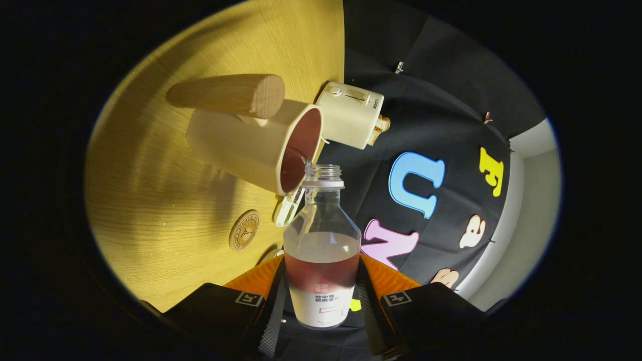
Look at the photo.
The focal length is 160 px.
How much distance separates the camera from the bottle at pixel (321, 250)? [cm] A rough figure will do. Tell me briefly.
Around 10 cm.
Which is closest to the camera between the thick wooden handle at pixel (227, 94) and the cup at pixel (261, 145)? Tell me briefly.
the thick wooden handle
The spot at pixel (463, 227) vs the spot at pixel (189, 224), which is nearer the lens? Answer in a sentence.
I'd say the spot at pixel (189, 224).
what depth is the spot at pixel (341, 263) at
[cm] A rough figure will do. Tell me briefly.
Estimated at 10 cm.
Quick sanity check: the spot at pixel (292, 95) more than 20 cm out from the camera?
Yes.
